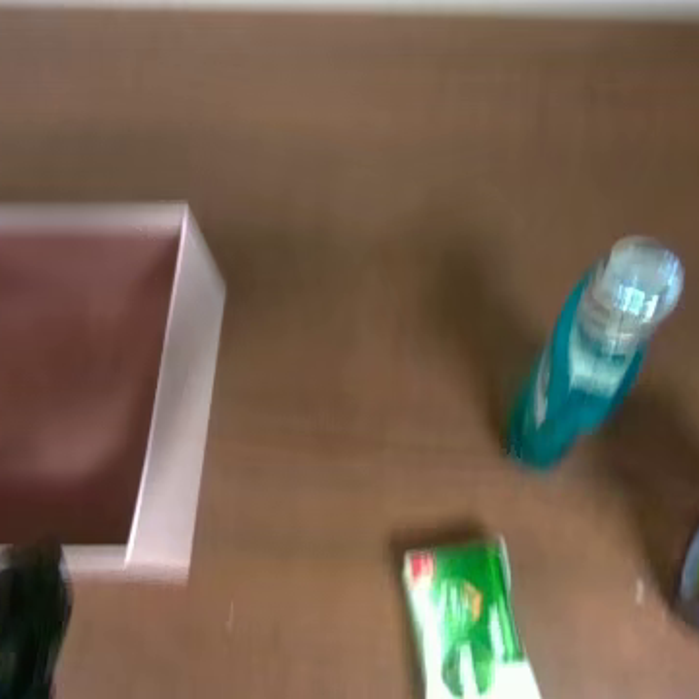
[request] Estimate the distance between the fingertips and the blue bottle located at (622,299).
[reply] That's about 179 millimeters.
